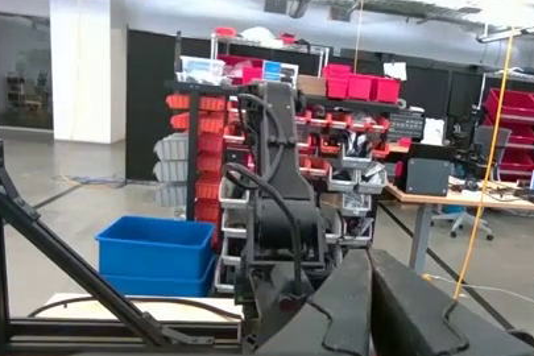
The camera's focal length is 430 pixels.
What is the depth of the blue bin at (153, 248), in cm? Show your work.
Actual size ≈ 54.9 cm
Opposite edges: (99, 244), (212, 251)
Size in the image = √((212 - 99)² + (251 - 244)²) = 113 px
Distance from the camera = focal length · actual size / size in the image = 430 · 54.9 / 113 = 208.9 cm
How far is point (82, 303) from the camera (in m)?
0.700
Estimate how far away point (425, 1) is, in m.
4.979
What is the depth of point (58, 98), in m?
5.040
